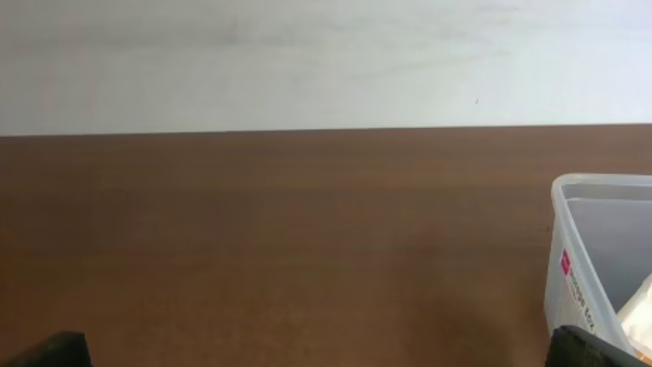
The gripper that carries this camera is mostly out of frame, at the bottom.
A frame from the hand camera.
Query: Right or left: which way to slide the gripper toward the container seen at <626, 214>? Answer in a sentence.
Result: I'm going with right.
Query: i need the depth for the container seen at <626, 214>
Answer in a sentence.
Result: Its depth is about 29.6 cm.
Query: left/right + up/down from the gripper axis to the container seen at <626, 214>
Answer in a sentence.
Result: The gripper should go 18.8 cm to the right and 7.5 cm down.
